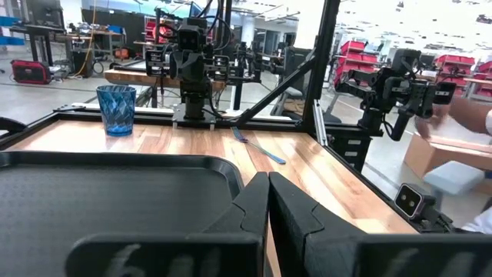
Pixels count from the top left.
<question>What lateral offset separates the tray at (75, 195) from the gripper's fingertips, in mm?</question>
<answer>left: 278</answer>
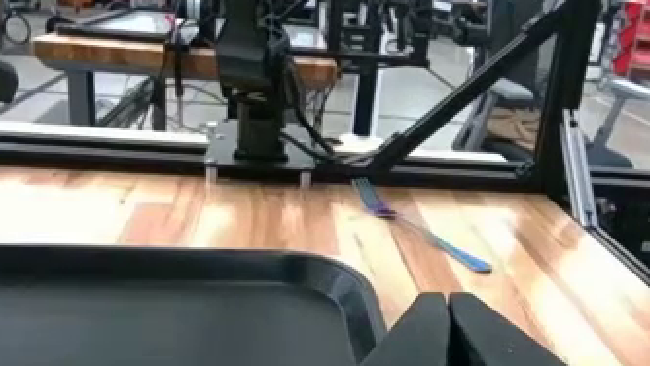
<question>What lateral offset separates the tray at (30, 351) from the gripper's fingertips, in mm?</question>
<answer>left: 239</answer>
